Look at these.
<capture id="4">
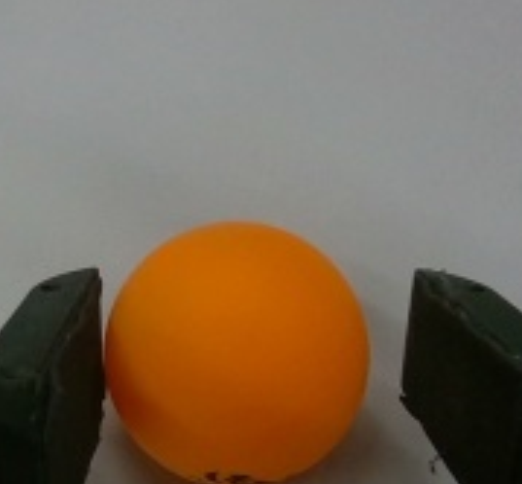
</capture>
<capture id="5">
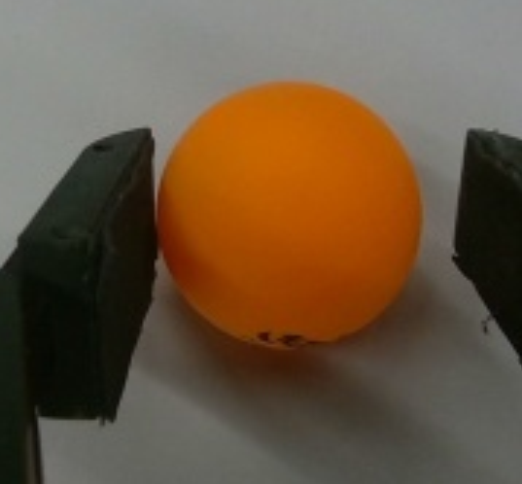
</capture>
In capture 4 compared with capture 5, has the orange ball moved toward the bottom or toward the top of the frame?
Toward the bottom

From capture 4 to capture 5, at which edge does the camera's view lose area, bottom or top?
Top

